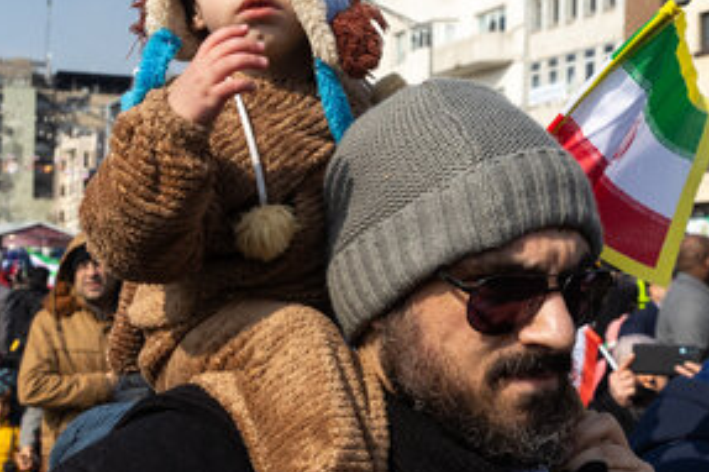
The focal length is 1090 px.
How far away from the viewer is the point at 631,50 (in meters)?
2.99

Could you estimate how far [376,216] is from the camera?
1.59m

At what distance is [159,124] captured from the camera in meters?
1.43

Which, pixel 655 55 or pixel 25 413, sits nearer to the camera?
pixel 655 55

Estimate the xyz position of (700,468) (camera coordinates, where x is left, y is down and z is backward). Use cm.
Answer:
(-76, 51, -234)

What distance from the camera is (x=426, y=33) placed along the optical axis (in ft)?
167

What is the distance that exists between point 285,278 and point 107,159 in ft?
1.08

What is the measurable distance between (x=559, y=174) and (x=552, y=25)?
42937 millimetres

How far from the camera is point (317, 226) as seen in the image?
1.71m

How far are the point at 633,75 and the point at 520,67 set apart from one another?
139ft

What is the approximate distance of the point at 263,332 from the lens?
1.51 meters

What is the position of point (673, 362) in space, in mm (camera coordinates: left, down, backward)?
(-1155, 456, -3878)

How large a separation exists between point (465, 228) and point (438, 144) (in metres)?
0.15

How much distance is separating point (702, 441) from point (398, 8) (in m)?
53.5

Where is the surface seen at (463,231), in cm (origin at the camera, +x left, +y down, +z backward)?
(-15, -1, -154)

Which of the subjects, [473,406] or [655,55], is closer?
[473,406]

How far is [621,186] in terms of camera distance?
3.04 m

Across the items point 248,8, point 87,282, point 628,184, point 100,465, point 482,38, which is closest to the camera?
point 100,465

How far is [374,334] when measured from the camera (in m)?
1.63

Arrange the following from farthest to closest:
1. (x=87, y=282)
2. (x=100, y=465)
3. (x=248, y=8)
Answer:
(x=87, y=282) → (x=248, y=8) → (x=100, y=465)

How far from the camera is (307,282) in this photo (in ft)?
5.62

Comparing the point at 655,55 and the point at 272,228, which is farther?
the point at 655,55

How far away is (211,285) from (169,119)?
0.31m
